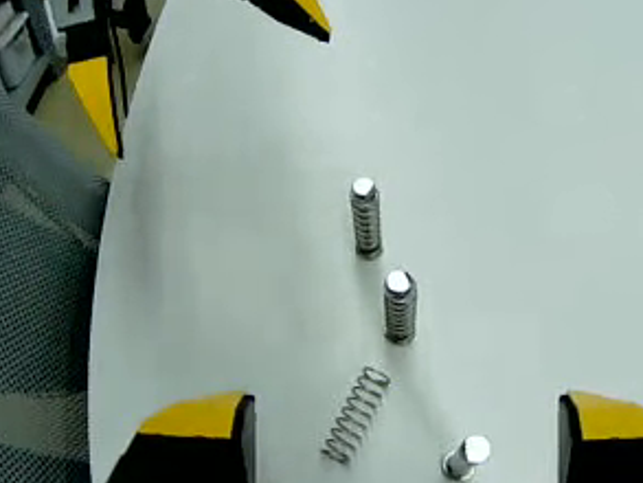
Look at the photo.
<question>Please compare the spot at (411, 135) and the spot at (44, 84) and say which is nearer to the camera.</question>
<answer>spot at (411, 135)</answer>
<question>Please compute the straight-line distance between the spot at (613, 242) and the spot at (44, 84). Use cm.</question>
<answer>245</answer>
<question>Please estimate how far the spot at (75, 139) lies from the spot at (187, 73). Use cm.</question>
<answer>151</answer>
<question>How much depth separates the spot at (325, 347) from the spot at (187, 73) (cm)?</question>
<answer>18</answer>
